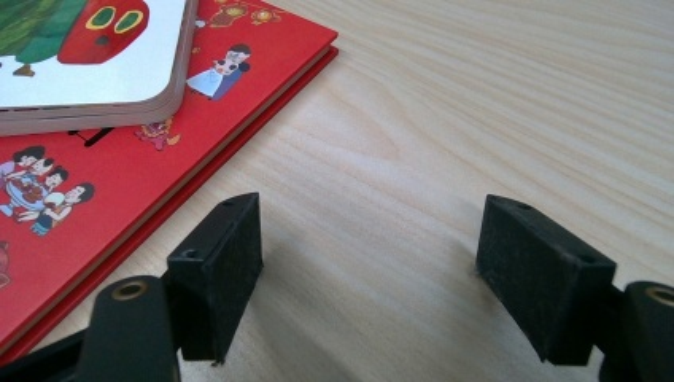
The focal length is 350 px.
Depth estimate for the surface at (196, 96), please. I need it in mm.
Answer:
roughly 123 mm
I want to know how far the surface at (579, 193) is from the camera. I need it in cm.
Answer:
roughly 11.5 cm
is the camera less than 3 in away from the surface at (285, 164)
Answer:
nope
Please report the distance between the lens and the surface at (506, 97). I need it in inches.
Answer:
roughly 5.5 in
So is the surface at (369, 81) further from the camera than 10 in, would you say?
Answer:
nope
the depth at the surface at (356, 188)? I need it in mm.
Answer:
roughly 117 mm
